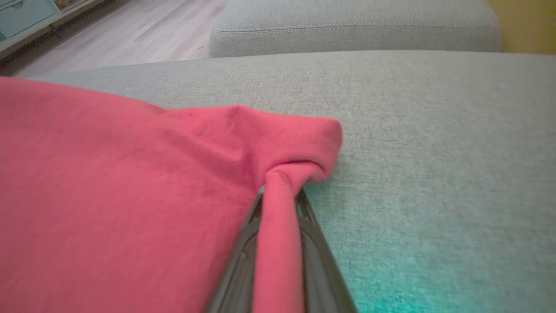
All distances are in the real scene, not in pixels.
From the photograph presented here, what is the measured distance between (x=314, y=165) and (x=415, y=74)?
0.480ft

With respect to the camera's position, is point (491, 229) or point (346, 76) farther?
point (346, 76)

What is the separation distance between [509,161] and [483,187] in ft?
0.094

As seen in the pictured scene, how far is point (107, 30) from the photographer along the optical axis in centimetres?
159.3

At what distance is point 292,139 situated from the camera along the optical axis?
9.8 cm

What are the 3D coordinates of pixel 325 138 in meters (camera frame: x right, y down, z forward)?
(0.022, -0.016, 0.099)

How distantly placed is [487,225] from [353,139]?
0.241 feet

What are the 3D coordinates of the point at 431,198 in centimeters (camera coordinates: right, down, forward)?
(7.2, 1.2, 10.0)

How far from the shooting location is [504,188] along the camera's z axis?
0.327 feet

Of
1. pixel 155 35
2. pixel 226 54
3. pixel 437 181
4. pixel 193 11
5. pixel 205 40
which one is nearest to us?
pixel 437 181

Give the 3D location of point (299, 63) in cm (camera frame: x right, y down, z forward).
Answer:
(2.0, -10.7, 20.8)

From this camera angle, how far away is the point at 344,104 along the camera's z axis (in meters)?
0.150

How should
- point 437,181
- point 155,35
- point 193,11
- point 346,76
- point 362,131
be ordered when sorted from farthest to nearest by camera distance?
point 193,11
point 155,35
point 346,76
point 362,131
point 437,181

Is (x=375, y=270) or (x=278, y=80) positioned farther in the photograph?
(x=278, y=80)

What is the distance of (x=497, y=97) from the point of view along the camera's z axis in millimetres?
145

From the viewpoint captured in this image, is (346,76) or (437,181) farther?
(346,76)

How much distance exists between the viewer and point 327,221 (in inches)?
3.84

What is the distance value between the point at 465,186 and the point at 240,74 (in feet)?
0.617

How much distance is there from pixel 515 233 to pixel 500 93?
122mm

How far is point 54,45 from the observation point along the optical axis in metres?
1.571

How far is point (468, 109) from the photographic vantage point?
13.8 cm

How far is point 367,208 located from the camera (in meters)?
0.099
